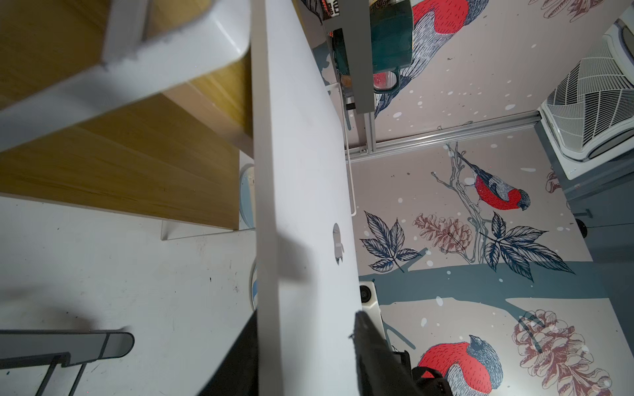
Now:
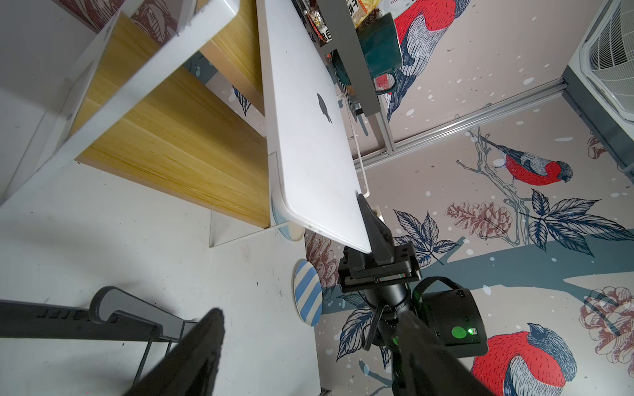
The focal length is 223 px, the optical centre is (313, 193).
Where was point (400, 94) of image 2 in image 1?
[391, 94]
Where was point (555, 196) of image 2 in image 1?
[512, 221]
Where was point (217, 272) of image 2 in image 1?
[161, 268]
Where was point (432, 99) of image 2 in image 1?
[421, 106]
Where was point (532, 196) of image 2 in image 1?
[493, 218]
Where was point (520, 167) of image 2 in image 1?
[487, 189]
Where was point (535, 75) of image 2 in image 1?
[516, 102]
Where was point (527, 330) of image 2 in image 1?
[468, 341]
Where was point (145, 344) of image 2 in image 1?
[45, 367]
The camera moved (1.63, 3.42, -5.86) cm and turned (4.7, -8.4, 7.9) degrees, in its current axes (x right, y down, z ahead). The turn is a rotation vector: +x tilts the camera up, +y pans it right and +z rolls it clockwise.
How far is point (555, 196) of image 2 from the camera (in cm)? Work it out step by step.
In image 1: (512, 221)
Lens distortion: small
Without the rotation = (512, 221) rotated by (-4.7, 8.4, -7.9) degrees = (586, 211)
Parallax in x = 586 − 555 = 31 px
Pixels from centre = 586 − 313 = 273 px
Depth = (focal length × move right − pixels from centre × move ahead) / parallax = (223 × 1.63 − 273 × (-5.86)) / 31 = (363.49 − (-1599.78)) / 31 = 1963.27 / 31 = 63.3 cm
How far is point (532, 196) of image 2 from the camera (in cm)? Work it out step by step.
In image 1: (493, 218)
Lens distortion: small
Without the rotation = (493, 218) rotated by (-4.7, 8.4, -7.9) degrees = (560, 210)
Parallax in x = 560 − 532 = 28 px
Pixels from centre = 560 − 313 = 247 px
Depth = (focal length × move right − pixels from centre × move ahead) / parallax = (223 × 1.63 − 247 × (-5.86)) / 28 = (363.49 − (-1447.42)) / 28 = 1810.91 / 28 = 64.7 cm
